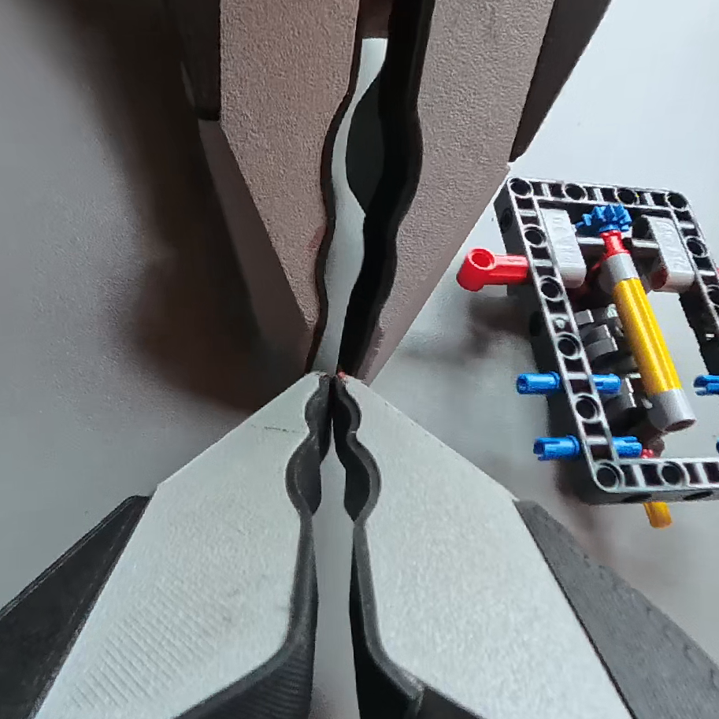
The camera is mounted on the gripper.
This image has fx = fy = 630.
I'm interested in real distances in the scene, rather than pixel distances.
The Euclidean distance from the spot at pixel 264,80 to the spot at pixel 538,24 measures 5 centimetres.
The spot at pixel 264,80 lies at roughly 12 centimetres from the camera.
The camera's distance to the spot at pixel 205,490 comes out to 10 centimetres.
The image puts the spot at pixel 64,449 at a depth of 14 centimetres.
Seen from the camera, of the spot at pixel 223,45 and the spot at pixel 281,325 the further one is the spot at pixel 281,325.
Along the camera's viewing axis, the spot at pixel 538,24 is 13 centimetres out.
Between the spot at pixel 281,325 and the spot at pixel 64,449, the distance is 6 centimetres.
